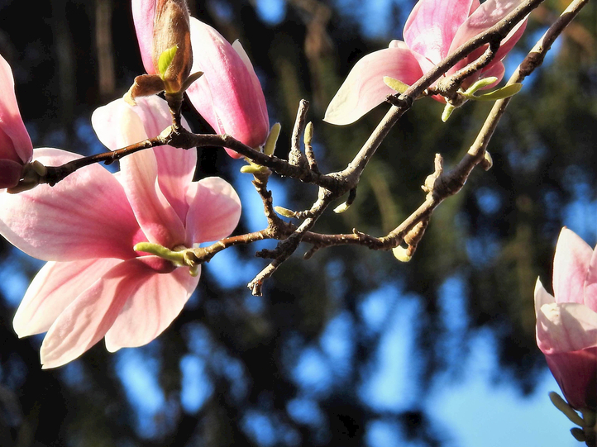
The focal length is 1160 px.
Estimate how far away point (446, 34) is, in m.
0.376
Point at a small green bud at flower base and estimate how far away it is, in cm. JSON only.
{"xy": [499, 92], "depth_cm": 34.6}
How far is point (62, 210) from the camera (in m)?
0.353
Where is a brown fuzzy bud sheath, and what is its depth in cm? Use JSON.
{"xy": [173, 29], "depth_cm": 30.5}
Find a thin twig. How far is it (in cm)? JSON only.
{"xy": [298, 134], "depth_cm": 36.5}
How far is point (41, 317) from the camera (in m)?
0.369
